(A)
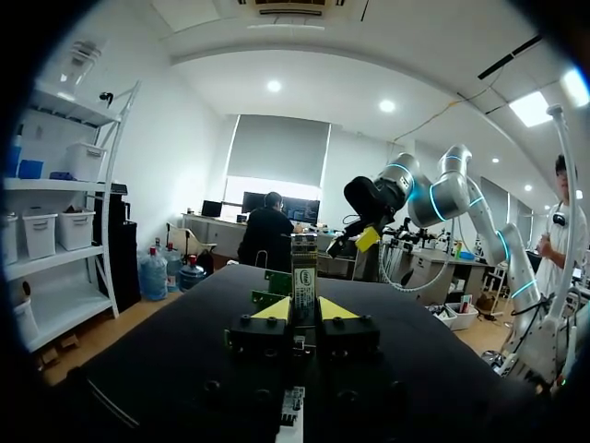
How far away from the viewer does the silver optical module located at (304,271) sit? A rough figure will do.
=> 0.1 m
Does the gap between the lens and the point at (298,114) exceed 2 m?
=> yes
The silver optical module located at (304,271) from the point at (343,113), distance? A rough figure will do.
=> 3.0 m
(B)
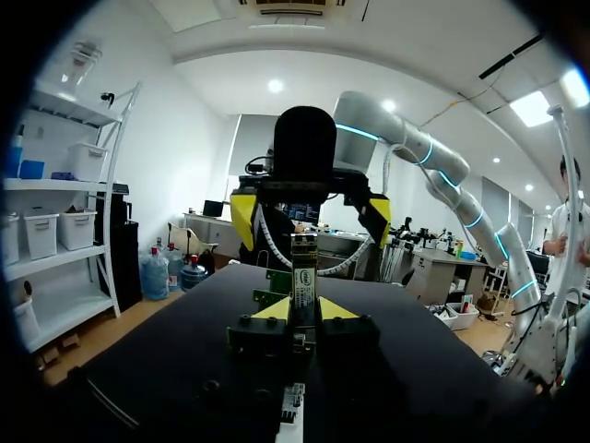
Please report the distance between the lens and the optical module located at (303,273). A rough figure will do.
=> 0.1 m
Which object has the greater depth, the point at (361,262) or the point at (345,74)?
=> the point at (361,262)
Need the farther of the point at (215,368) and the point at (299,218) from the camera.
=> the point at (299,218)
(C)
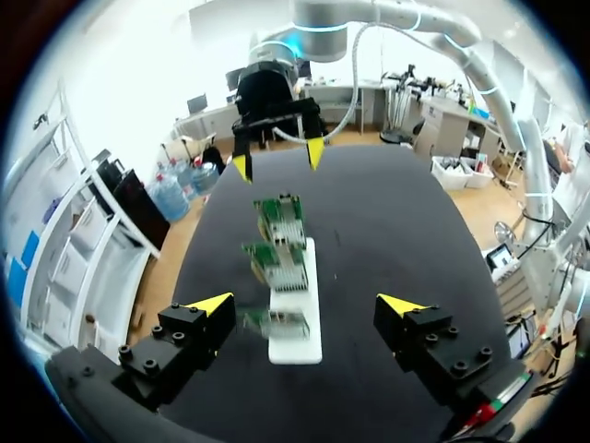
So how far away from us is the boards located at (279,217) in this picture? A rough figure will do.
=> 0.3 m
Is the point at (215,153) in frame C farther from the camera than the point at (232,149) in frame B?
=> no
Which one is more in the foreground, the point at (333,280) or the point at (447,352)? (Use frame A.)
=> the point at (447,352)
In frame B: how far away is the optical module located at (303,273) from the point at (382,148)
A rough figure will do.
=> 3.5 m
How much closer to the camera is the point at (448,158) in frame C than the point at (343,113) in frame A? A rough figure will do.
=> 1.0 m
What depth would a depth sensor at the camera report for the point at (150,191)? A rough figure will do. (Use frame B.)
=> 1.7 m
